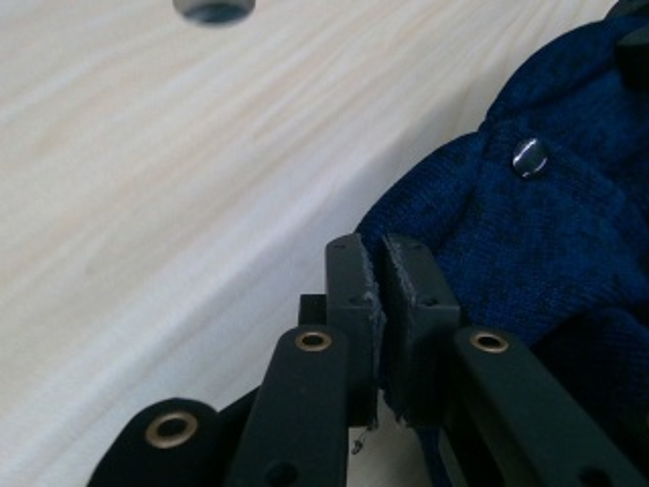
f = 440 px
How much distance separates the camera from point (187, 57) (cm)?
=> 24.9 centimetres
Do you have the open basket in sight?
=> No
Check whether the camera can see a small metal snap.
=> Yes
Point to the dark blue knit sweater, then give the depth in cm.
=> (564, 234), 10.2 centimetres
Tell me if point (171, 266) is beyond 40 centimetres from the camera.
=> No
